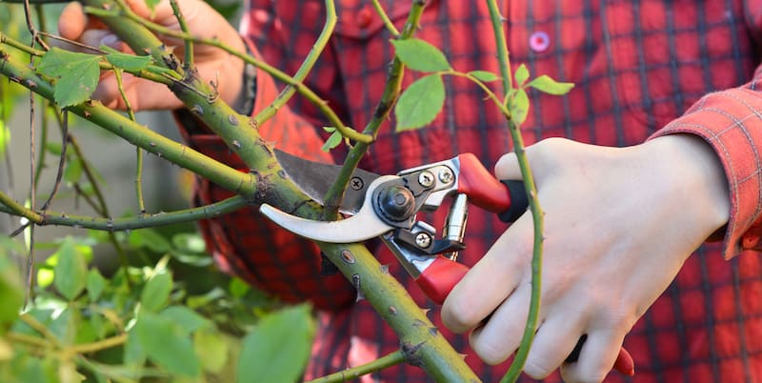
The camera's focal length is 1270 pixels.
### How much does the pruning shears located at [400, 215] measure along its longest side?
about 20.1 centimetres

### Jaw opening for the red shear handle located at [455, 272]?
about 2.2 centimetres

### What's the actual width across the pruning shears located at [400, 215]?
about 5.3 centimetres

